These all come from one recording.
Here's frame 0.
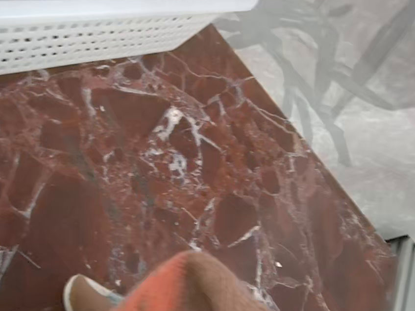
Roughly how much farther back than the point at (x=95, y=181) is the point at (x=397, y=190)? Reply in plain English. 274 mm.
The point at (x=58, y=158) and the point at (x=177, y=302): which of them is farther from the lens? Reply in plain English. The point at (x=58, y=158), it's more distant.
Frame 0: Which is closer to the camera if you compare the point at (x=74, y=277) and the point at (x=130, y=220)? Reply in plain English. Looks like the point at (x=74, y=277).
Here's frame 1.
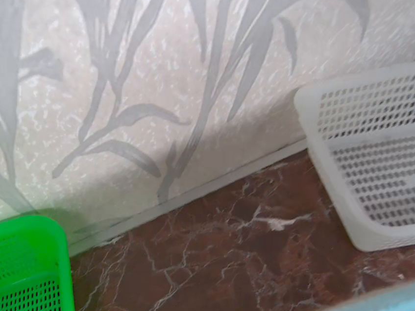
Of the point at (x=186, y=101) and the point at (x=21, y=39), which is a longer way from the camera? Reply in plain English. My answer is the point at (x=186, y=101).
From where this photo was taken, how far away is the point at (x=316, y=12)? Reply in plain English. Its depth is about 516 mm.
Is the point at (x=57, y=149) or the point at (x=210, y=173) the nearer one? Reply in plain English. The point at (x=57, y=149) is in front.
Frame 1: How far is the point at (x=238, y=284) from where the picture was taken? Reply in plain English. Its depth is about 456 mm.
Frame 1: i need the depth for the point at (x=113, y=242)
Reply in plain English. The point at (x=113, y=242) sits about 504 mm away.
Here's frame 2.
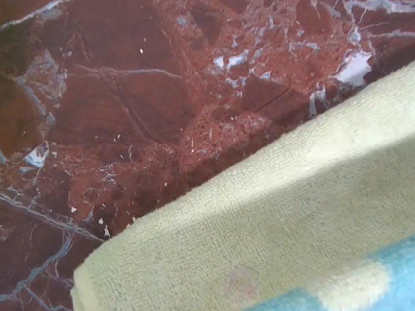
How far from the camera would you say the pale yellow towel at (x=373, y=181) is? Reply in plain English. I'd say 163 mm.
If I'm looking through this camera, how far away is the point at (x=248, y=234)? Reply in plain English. Around 145 mm.
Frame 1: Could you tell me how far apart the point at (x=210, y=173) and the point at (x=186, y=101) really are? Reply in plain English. The distance is about 157 mm.
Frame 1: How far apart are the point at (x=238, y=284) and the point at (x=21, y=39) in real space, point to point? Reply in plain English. Estimated: 385 mm.
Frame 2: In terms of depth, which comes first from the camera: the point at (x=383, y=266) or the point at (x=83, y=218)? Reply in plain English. Pretty sure it's the point at (x=383, y=266).
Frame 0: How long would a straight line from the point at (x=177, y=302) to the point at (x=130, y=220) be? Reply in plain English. Approximately 197 mm.
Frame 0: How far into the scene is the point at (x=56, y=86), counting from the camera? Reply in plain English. I'd say 304 mm.
